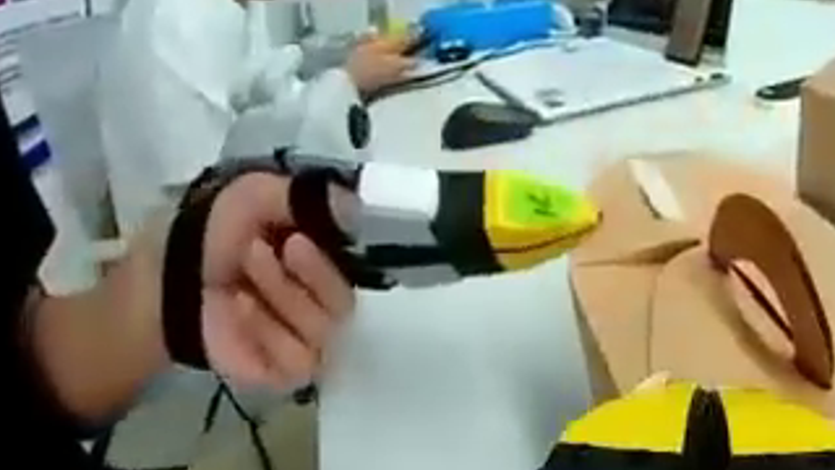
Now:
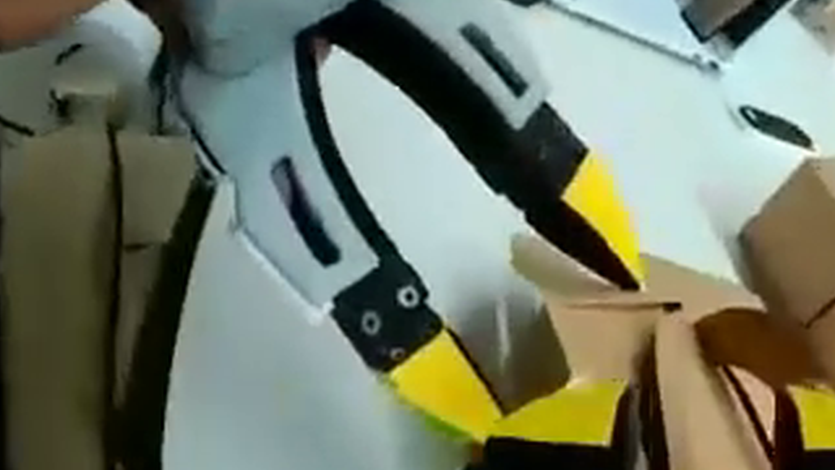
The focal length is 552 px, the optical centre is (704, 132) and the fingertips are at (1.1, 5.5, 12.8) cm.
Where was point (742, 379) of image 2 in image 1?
[746, 270]
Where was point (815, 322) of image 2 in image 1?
out of view
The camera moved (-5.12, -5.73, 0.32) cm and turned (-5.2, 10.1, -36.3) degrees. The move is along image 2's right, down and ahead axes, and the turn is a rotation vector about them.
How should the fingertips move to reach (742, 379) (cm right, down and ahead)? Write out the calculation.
Same point in image 1: (746, 270)
Lens distortion: too large to triangulate
Depth ≈ 15.1 cm
Right of the camera ≈ 1.1 cm
Down from the camera ≈ 7.3 cm
From the fingertips = (right, down, depth) − fingertips = (1.1, 7.3, 15.1) − (1.1, 5.5, 12.8) = (0.0, 1.8, 2.3) cm
If I closed now, would that point be between the fingertips? no
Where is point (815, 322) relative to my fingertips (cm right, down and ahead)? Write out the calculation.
Same point in image 1: out of view, so can't triangulate
Depth ≈ 33.3 cm
Right of the camera ≈ 7.1 cm
Down from the camera ≈ 12.2 cm
From the fingertips = (right, down, depth) − fingertips = (7.1, 12.2, 33.3) − (1.1, 5.5, 12.8) = (6.0, 6.7, 20.5) cm
If I closed now, would that point be between the fingertips? no
